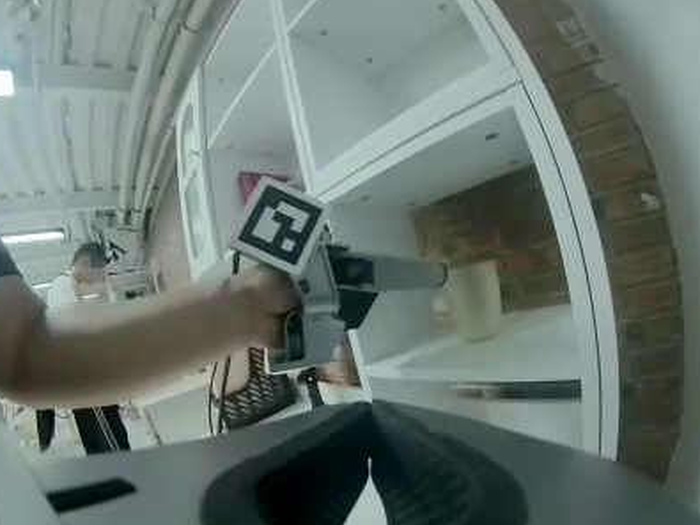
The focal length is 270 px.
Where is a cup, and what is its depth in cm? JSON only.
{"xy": [472, 291], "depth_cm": 31.6}
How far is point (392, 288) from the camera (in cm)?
23.9
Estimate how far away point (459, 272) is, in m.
0.319
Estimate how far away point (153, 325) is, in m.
0.175
